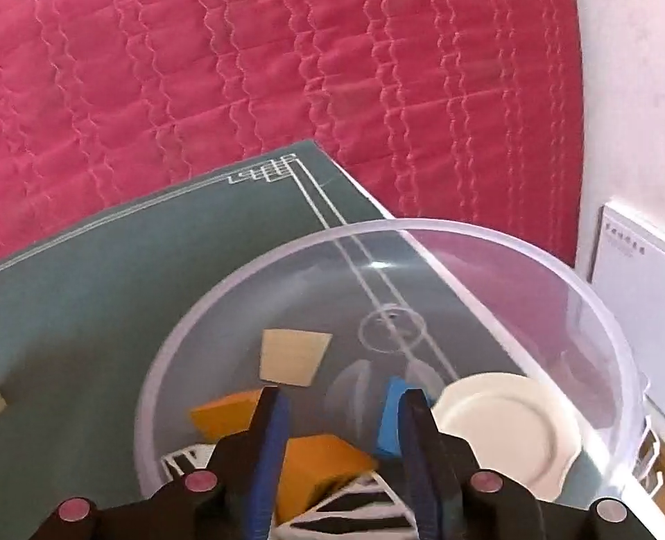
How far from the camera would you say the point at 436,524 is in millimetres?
67

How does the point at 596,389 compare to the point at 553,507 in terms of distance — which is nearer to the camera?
the point at 553,507

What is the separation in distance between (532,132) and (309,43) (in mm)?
388

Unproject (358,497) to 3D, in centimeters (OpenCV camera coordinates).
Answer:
(0.9, 7.7, 13.1)

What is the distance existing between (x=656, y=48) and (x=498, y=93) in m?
0.287

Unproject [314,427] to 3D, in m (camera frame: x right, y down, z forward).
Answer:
(-0.009, 0.074, 0.193)

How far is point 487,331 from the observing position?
0.222 meters

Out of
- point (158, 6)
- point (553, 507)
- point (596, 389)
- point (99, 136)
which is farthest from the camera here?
point (99, 136)

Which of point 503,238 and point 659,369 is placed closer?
point 503,238

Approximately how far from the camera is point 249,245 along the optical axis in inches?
13.80

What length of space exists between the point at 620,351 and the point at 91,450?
0.276m

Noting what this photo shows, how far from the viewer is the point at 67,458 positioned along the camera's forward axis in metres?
0.197

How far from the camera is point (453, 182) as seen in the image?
0.628 metres

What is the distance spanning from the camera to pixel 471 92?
0.572 metres

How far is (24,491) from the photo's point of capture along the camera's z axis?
17.7 centimetres

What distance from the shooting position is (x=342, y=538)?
119 mm

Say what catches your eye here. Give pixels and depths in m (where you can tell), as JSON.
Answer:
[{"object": "small white plate", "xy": [505, 437], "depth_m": 0.148}, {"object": "blue block", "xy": [391, 419]}, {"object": "clear plastic bowl", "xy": [478, 236]}, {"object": "wooden trapezoid", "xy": [294, 357], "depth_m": 0.219}, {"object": "orange block", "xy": [228, 416], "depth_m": 0.166}]

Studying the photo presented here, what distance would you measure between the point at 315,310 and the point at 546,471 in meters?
0.165
